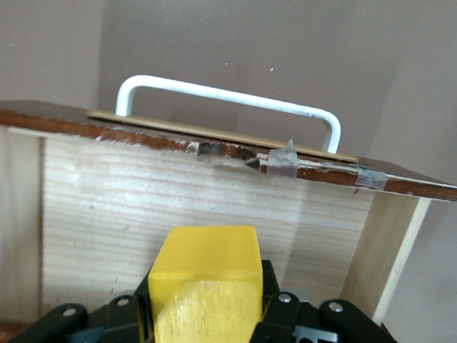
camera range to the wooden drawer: 0.242 metres
